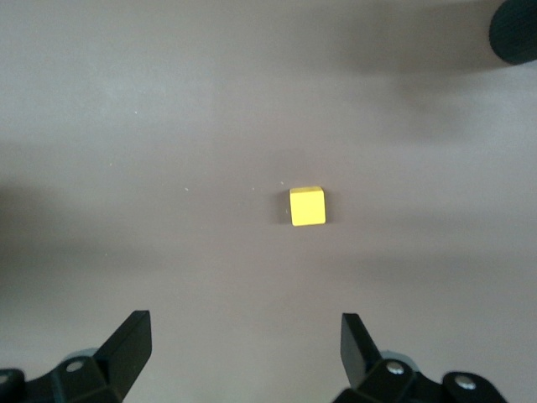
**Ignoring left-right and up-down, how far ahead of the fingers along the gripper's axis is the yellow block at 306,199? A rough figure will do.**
30 cm

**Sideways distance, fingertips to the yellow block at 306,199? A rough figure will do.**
6 cm to the right

